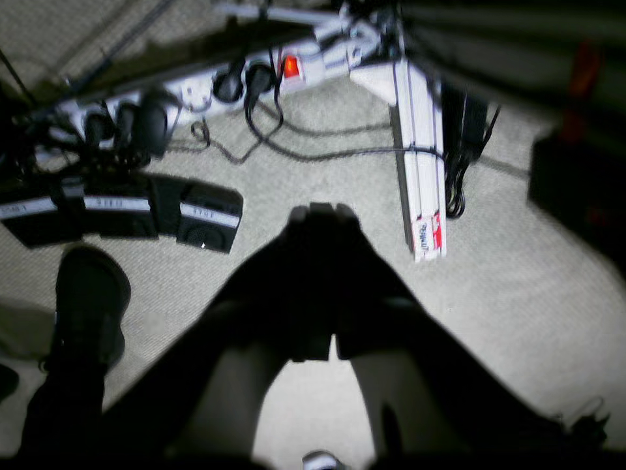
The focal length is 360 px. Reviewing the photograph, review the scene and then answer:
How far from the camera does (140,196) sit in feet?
1.648

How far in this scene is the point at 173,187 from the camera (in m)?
0.518

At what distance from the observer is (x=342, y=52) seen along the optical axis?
15.55 inches

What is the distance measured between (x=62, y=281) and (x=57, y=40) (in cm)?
35.0

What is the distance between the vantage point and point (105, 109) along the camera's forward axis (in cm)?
40.7

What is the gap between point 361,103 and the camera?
18.93 inches

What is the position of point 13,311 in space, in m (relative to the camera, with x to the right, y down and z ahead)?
(-0.538, 0.138, 0.635)

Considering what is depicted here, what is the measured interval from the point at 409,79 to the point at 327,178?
186 mm

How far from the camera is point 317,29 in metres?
0.381

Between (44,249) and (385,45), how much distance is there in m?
0.582

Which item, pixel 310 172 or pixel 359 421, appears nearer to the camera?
pixel 310 172

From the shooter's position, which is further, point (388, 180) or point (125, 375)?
point (125, 375)

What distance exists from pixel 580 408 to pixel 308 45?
124.1cm

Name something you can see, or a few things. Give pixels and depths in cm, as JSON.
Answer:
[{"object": "power strip", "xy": [195, 94], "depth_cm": 40.3}, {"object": "dark shoe", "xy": [89, 294], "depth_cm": 56.5}]

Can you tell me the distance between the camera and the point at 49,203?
498 millimetres

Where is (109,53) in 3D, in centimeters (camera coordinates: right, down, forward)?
(-25.7, -22.9, 44.9)

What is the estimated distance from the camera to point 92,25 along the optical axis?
0.432 meters

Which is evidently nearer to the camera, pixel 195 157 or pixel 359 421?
pixel 195 157
